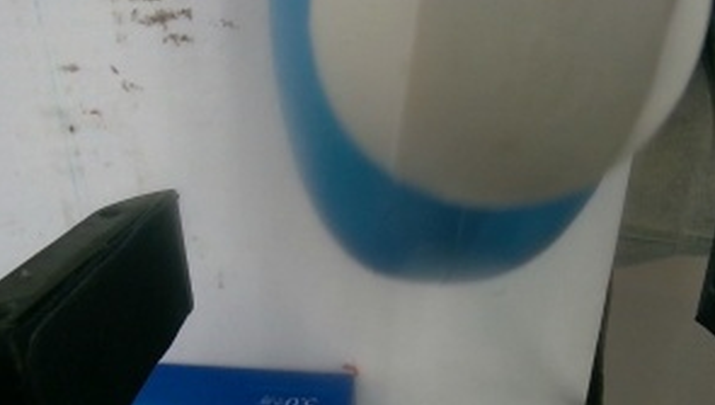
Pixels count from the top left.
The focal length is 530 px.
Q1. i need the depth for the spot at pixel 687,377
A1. 107.7 centimeters

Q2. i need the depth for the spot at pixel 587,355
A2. 30.5 centimeters

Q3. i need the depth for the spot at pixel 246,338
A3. 32.3 centimeters

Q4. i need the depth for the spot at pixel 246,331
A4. 32.1 centimeters

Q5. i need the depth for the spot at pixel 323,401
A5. 30.4 centimeters

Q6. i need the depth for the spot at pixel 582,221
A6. 27.6 centimeters

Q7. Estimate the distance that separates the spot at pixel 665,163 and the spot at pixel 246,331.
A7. 31.1 centimeters

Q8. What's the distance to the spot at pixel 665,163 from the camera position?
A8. 36.5 centimeters

